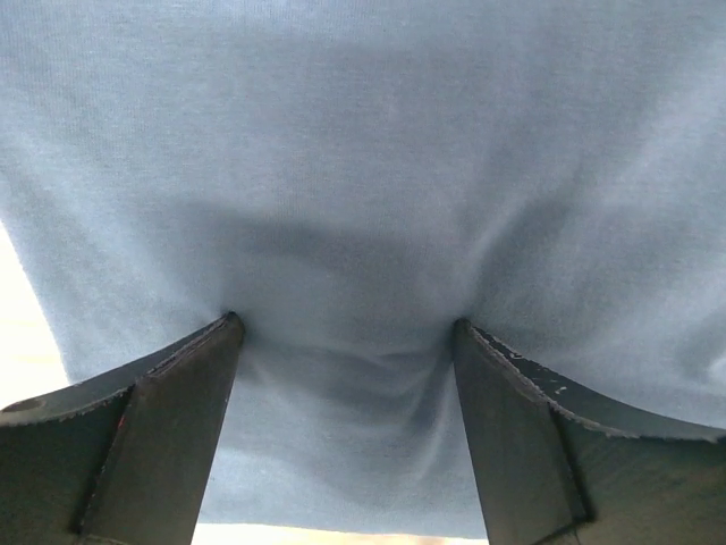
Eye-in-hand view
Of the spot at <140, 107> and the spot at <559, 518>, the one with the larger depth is the spot at <140, 107>.
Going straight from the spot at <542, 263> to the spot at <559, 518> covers 9.1 cm.
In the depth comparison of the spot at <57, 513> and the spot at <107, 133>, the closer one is the spot at <57, 513>.
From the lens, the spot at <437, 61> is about 12.1 cm away.
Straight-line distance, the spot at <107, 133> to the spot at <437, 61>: 9.8 cm.
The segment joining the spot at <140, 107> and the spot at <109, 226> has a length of 4.0 cm.
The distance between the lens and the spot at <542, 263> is 14.5 cm.
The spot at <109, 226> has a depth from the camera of 14.1 cm.
